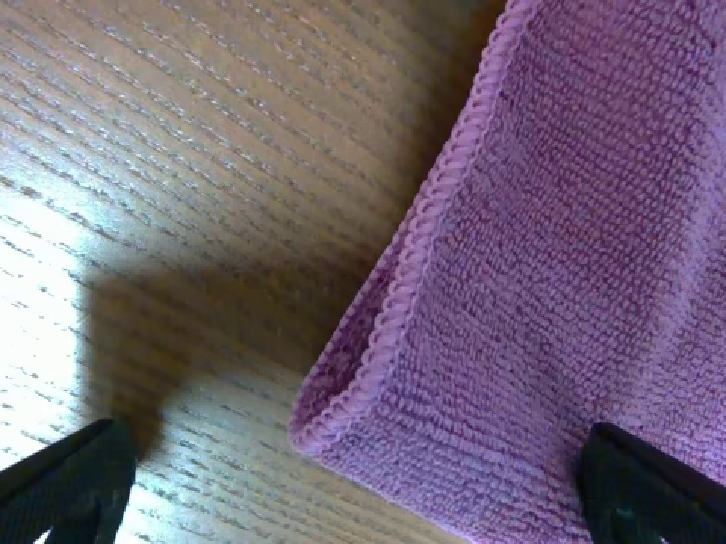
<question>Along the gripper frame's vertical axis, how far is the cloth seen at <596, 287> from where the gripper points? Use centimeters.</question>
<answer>You'd move 2.7 centimeters up.</answer>
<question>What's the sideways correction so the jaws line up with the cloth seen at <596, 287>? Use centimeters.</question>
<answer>Something like 5.0 centimeters right.</answer>
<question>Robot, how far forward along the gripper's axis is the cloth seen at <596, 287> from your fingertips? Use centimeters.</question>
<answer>Approximately 1.6 centimeters.</answer>
